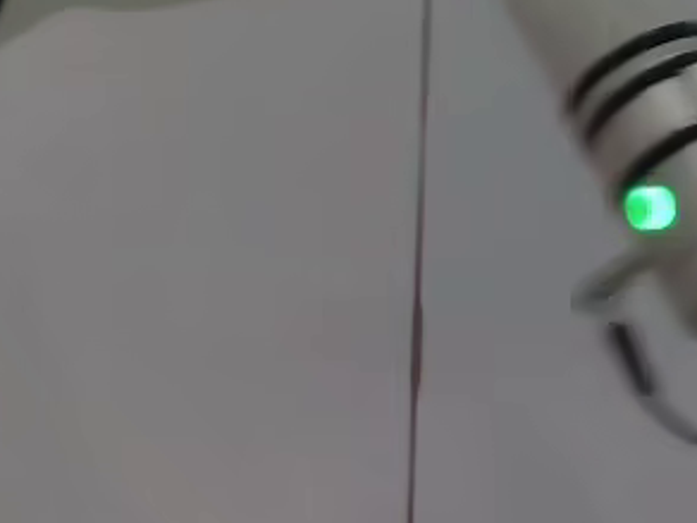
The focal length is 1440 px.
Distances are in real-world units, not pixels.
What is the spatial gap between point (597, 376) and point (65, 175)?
29.4 centimetres

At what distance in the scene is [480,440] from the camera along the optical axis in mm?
760

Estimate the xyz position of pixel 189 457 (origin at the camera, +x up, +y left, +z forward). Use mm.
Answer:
(-99, 80, 746)

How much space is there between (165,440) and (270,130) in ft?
0.546

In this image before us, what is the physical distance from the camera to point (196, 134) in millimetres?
735

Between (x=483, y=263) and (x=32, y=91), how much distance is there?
24.4 centimetres

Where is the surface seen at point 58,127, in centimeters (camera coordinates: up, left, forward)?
(6.7, 14.4, 72.8)

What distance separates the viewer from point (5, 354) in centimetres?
73.3

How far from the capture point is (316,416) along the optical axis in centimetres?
75.1

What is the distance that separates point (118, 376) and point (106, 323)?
27 millimetres

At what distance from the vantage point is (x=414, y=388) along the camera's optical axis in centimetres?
75.5

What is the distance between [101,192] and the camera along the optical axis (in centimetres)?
73.3

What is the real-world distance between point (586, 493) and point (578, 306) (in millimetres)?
100

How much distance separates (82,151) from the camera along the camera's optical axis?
0.730 m

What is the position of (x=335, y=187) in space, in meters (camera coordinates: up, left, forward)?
(0.038, 0.007, 0.743)

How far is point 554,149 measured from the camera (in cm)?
75.2

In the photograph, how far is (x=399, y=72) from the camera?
0.741m

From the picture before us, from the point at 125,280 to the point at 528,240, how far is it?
0.684 ft
